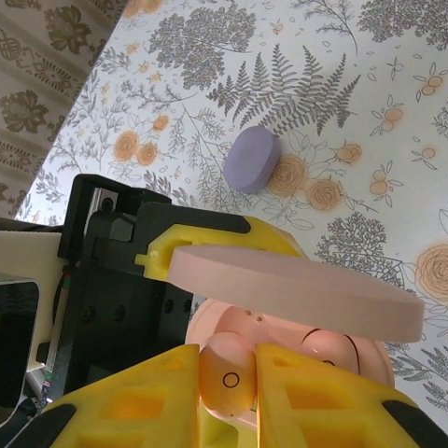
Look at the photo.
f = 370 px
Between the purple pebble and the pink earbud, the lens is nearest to the pink earbud.
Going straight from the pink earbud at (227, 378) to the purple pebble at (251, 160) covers two hundred fifty-one millimetres.
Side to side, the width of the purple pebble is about forty-four millimetres.
